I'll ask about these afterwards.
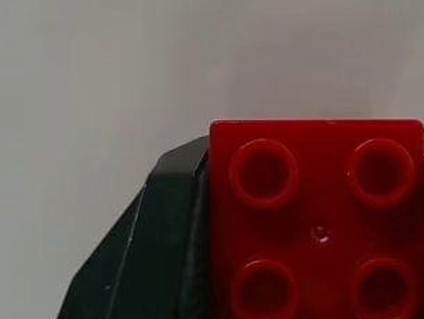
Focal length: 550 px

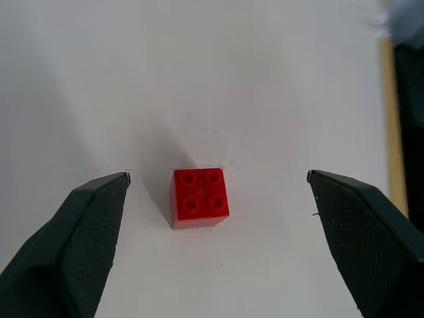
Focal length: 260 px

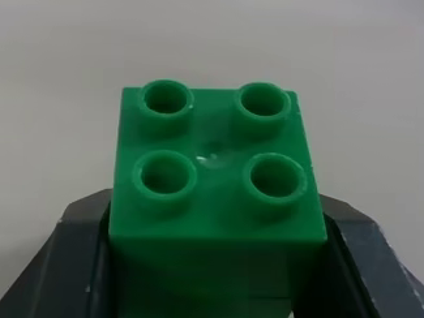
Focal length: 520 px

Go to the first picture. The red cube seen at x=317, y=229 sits 7.7 centimetres from the camera.
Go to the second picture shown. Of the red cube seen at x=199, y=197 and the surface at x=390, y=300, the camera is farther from the red cube seen at x=199, y=197.
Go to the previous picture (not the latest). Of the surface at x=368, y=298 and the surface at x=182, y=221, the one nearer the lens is the surface at x=368, y=298.
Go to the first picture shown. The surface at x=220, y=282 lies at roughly 7.9 centimetres from the camera.
